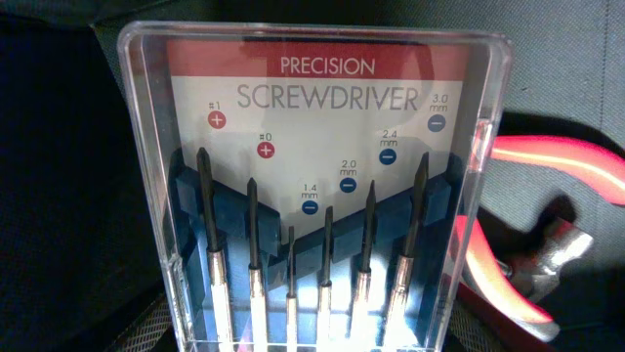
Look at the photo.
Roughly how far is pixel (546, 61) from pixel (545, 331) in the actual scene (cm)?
About 9.5 cm apart.
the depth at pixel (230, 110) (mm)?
Around 70 mm.
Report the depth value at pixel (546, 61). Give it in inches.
4.3 in.
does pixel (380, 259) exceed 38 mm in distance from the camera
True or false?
True.
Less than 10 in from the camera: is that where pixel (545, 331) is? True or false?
True.
